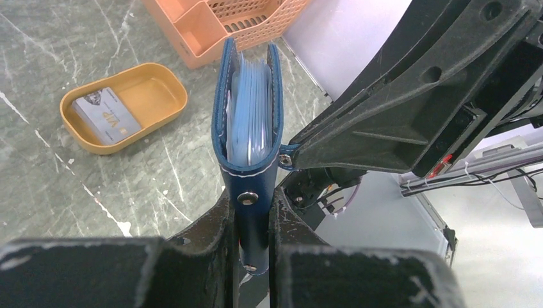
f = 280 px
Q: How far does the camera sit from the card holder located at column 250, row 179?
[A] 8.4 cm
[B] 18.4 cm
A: A
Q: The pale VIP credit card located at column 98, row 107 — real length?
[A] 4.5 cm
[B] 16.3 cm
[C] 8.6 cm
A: C
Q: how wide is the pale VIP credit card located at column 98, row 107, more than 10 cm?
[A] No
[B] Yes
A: A
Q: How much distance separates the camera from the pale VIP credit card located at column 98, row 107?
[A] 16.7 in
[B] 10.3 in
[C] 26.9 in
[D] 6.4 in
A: A
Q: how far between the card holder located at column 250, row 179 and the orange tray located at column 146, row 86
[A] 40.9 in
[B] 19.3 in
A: B
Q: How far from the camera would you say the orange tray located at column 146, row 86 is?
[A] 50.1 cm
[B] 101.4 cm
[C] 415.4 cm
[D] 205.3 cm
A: A
